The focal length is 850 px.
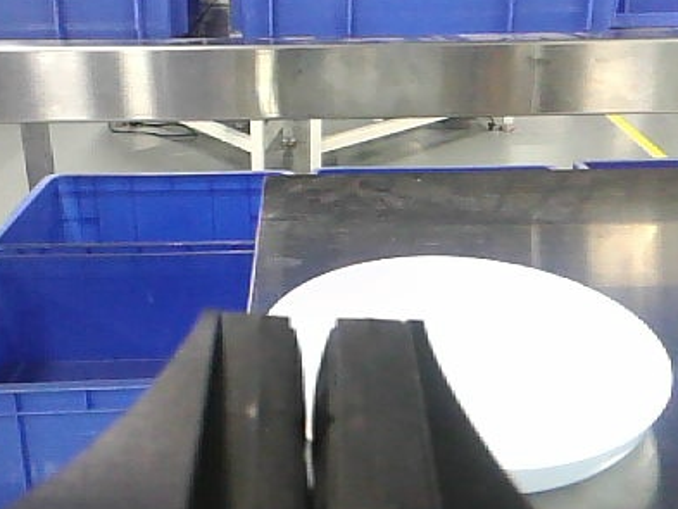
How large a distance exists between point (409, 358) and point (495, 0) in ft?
2.128

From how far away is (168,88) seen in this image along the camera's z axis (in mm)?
652

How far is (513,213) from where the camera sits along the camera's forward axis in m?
0.598

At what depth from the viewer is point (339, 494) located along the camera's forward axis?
0.268 ft

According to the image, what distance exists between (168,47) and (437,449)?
1.956ft

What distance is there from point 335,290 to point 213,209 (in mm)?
1140

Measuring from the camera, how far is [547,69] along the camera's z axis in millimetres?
660

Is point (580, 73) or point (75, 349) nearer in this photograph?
point (580, 73)

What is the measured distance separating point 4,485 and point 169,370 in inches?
35.59

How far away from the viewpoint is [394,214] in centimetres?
59.5

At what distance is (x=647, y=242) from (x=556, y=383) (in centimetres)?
19.3

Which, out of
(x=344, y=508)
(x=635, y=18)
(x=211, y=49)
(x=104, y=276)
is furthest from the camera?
(x=104, y=276)

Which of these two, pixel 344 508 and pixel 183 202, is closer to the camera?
pixel 344 508

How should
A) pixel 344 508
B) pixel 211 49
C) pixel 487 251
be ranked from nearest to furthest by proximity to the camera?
pixel 344 508
pixel 487 251
pixel 211 49

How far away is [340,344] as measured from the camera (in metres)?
0.105

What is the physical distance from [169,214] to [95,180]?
14.9cm

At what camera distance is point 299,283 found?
0.497 meters

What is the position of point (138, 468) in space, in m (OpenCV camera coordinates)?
(-0.018, 0.019, 0.078)

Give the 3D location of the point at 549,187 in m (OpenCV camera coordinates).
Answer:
(0.156, -0.051, 0.646)

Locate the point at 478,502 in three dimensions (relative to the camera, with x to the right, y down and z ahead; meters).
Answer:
(0.013, 0.022, 0.081)

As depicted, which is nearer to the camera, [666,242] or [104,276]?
[666,242]

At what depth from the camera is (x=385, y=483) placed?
0.083 meters

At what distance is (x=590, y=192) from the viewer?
638 millimetres
